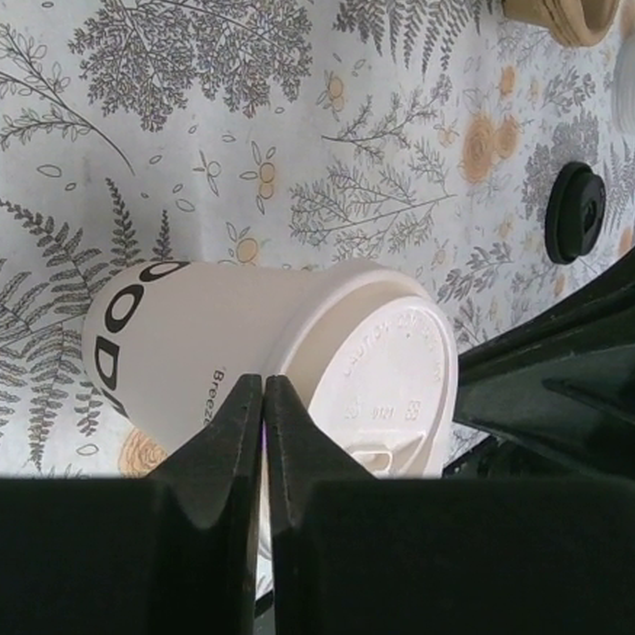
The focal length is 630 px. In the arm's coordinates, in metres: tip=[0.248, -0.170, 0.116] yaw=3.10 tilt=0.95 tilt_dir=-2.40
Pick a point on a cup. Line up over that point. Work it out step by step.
Cup: pixel (192, 323)
Spot straight below the gripper: (50, 295)
Offset right in the image ≈ 0.013 m
Offset up in the image ≈ 0.001 m
Image right, in the arm's axes = (cos(yaw), sin(yaw)) = (cos(3.10), sin(3.10)) = (-0.999, 0.042)
Image up, in the arm's axes = (-sin(yaw), cos(yaw)) = (-0.042, -0.999)
Move = offset right * image right + offset up * image up = 0.013 * (-0.999, 0.042) + 0.001 * (-0.042, -0.999) = (-0.013, 0.000) m
New position = tip + move = (0.248, -0.170) + (-0.013, 0.000) = (0.235, -0.170) m
Length of the move = sqrt((-0.013)^2 + 0.000^2) = 0.013 m
Lined up already (within 0.02 m)? 0.013 < 0.02, so yes
